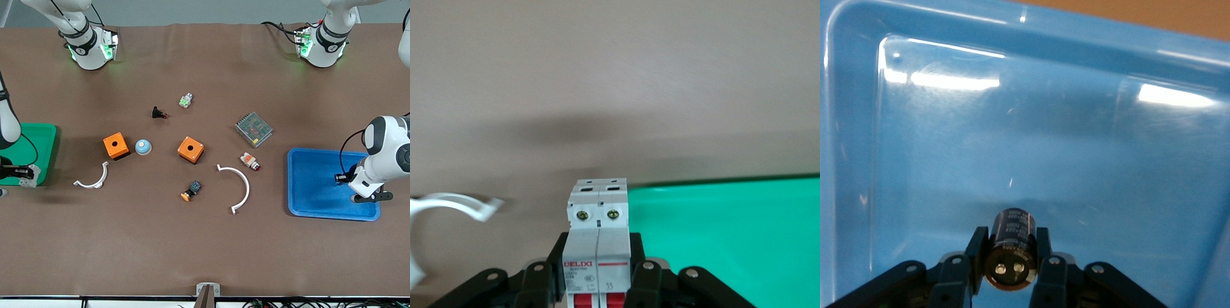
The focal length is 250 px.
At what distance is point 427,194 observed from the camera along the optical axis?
26.0 centimetres

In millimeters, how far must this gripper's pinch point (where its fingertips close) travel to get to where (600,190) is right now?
36

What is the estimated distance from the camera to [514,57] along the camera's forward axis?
0.234 meters

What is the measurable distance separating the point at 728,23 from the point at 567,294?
255 mm

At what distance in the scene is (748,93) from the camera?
24.1 cm

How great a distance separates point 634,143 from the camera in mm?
250

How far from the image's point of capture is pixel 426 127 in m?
0.247

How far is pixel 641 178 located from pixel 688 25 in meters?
0.152

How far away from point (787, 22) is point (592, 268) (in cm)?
26.9

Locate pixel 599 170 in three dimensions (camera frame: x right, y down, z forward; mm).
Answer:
(-17, 16, 256)

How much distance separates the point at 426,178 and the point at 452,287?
132 mm

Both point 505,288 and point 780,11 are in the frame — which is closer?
point 505,288

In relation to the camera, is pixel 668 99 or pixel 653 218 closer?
pixel 668 99

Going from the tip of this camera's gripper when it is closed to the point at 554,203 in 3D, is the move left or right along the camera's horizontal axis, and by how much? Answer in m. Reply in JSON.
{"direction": "left", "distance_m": 0.055}

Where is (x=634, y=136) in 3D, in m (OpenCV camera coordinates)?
(0.018, -0.018, 0.249)

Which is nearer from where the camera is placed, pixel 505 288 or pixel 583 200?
pixel 505 288

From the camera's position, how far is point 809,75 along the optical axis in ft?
0.782

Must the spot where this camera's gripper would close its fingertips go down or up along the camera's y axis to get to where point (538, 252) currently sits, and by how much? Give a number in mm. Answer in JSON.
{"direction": "down", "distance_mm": 48}

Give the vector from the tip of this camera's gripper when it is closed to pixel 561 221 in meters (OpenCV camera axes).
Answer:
(-0.048, 0.012, 0.103)

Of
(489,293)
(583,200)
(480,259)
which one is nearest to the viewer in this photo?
(489,293)

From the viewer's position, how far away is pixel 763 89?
24.1cm

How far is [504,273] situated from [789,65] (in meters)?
0.287

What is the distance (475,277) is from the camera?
0.356 feet

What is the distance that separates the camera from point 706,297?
93 millimetres

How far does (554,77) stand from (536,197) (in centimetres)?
12.4

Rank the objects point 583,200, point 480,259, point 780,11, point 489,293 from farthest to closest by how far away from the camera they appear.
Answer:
point 480,259, point 780,11, point 583,200, point 489,293

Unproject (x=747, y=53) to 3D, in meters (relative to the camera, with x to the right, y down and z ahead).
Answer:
(0.125, -0.097, 0.234)
